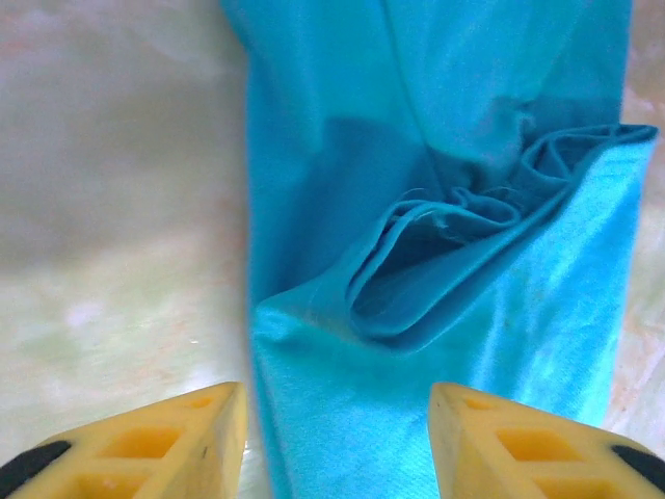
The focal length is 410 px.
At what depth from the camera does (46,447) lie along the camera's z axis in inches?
2.48

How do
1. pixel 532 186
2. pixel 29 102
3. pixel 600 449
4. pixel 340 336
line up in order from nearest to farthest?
pixel 600 449 < pixel 29 102 < pixel 340 336 < pixel 532 186

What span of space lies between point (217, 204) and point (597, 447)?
113 millimetres

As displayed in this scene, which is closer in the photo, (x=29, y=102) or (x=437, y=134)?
(x=29, y=102)

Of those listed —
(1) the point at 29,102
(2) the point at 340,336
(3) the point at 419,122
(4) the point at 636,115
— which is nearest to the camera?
(1) the point at 29,102

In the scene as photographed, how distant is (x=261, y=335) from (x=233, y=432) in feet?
0.178

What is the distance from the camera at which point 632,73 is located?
0.229 meters

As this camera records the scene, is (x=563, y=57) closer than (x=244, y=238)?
No

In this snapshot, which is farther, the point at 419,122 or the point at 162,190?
the point at 419,122

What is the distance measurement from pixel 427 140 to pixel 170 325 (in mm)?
118

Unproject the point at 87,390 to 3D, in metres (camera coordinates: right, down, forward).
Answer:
(-0.074, 0.043, 0.122)

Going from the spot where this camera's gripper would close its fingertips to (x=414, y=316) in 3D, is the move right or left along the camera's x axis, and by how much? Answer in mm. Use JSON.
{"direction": "right", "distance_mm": 27}

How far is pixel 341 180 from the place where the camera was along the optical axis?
0.485 ft

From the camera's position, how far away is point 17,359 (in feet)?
0.368

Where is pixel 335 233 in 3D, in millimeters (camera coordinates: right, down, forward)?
(1, -6, 146)

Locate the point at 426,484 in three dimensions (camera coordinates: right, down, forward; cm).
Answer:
(3.9, 9.8, 16.8)

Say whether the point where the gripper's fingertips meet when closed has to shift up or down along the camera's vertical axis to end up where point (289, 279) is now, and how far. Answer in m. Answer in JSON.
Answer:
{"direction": "up", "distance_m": 0.019}

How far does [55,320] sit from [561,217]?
0.639 ft

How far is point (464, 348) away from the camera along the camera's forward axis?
0.177 meters

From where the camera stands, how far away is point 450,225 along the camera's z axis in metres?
0.161

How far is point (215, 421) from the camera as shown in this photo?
0.072 m

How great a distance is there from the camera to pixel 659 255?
0.938 ft

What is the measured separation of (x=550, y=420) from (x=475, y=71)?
0.148 m

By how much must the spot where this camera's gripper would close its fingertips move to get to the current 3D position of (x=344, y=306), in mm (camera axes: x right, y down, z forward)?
(3, -12, 36)

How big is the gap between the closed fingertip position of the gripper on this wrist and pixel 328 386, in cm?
5.2

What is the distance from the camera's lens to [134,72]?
0.114 meters

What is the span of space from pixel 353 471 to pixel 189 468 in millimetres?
112
